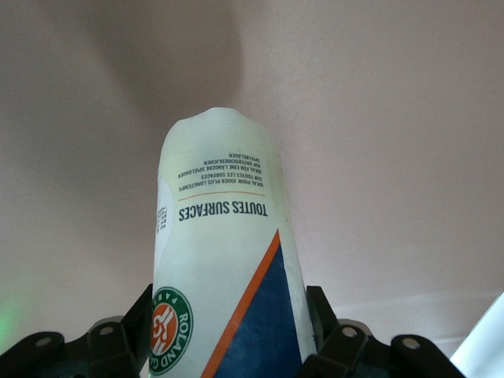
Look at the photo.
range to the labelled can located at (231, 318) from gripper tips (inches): 2.3
